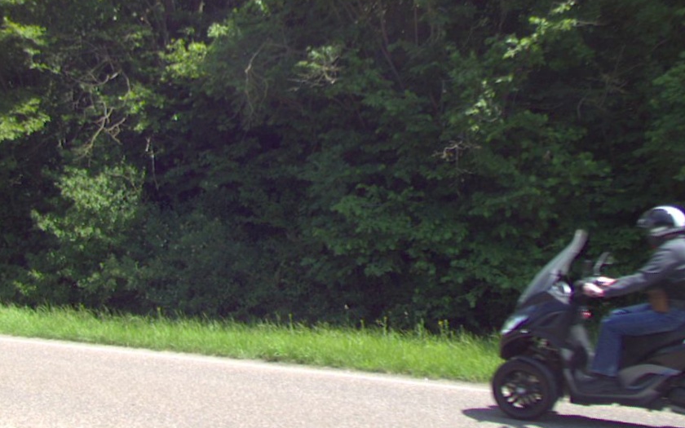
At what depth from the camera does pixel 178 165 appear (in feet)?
51.4

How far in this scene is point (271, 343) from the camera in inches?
404

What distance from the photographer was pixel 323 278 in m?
13.4

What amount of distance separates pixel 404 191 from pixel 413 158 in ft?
1.95

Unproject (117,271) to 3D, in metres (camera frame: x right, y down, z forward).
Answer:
(-3.83, 0.96, 13.52)

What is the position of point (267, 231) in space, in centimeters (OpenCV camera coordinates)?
(-145, 34, 1576)

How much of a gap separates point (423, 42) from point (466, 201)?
327 cm

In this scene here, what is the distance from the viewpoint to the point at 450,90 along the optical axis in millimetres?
13649

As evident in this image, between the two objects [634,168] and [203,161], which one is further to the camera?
[203,161]

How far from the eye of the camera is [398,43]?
43.9 ft

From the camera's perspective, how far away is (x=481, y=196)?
13.2 meters

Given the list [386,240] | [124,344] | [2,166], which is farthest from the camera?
[2,166]

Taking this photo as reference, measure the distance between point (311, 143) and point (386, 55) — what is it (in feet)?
6.73

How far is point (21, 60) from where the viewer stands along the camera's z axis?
1586 cm

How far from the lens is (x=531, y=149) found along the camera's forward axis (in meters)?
13.5

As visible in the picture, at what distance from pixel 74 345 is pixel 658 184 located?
8669 millimetres

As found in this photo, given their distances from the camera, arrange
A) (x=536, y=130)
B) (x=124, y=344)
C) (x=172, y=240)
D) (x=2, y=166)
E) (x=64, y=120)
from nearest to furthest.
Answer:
(x=124, y=344)
(x=536, y=130)
(x=172, y=240)
(x=2, y=166)
(x=64, y=120)

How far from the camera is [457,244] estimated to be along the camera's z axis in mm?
12629

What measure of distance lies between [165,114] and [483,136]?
760 cm

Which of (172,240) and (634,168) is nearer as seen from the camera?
(634,168)

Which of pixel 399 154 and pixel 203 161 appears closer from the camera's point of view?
pixel 399 154

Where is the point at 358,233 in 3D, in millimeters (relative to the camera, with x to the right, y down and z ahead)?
(207, 298, 12908)

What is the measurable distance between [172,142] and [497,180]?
6640 mm
